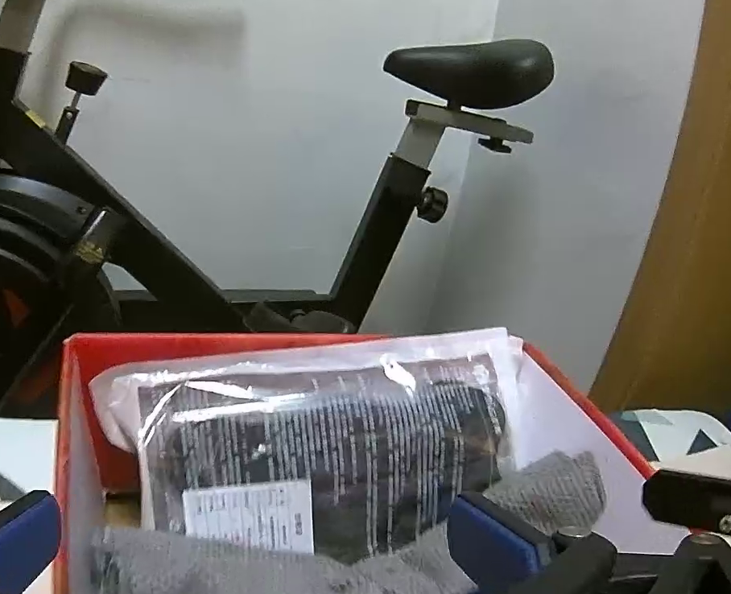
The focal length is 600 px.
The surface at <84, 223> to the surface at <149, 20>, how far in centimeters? about 40.9 centimeters
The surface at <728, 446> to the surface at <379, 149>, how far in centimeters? about 77.9 centimeters
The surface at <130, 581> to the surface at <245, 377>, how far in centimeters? about 13.8 centimeters
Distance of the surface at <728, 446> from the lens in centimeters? about 59.7 centimeters
